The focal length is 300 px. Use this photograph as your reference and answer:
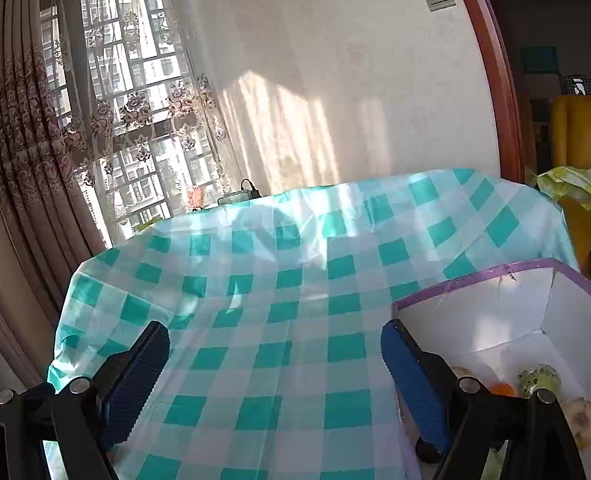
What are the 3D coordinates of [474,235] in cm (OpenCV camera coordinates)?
(31.6, -0.9, 45.8)

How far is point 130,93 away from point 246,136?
61.4 cm

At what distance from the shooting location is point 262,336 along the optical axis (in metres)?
0.49

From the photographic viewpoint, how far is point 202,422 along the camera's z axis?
0.33 meters

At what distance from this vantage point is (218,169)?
1554mm

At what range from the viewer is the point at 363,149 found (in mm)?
1070

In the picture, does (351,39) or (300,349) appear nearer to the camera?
(300,349)

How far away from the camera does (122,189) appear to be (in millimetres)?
1253

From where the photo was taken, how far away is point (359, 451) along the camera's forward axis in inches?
10.10

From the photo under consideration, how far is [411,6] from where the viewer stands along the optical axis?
62.6 centimetres

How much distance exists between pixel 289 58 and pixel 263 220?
0.83 m

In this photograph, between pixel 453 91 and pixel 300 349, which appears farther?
pixel 453 91

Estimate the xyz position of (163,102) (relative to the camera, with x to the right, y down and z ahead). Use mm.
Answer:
(-636, -680, 1248)

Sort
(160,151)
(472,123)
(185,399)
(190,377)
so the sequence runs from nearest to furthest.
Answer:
(185,399) → (190,377) → (472,123) → (160,151)

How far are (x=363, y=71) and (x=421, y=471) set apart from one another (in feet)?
3.50

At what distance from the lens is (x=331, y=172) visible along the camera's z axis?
1.28 metres

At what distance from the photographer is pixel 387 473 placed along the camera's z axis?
22.2cm

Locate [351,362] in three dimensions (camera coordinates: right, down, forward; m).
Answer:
(0.080, 0.171, 0.388)

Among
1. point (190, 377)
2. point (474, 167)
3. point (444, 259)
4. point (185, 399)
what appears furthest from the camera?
point (474, 167)

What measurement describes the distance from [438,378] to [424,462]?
24.8 centimetres

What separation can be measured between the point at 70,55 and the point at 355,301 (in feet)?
4.85

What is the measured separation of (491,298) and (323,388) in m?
0.25

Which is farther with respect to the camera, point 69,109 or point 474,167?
point 69,109
